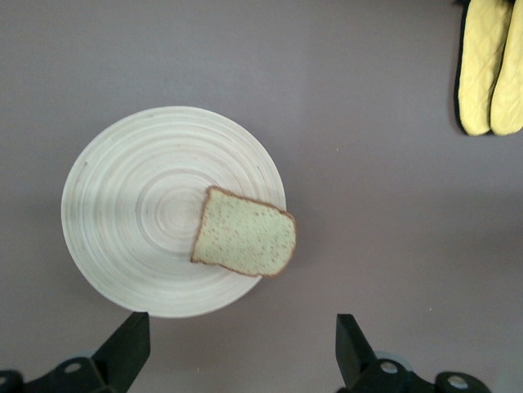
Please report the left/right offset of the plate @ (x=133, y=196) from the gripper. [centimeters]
left by 17.2 cm

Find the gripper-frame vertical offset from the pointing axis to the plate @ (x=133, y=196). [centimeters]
up by 4.2 cm

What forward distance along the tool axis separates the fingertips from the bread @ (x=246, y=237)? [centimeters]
29.5 cm

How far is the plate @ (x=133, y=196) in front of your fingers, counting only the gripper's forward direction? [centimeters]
27.9 cm

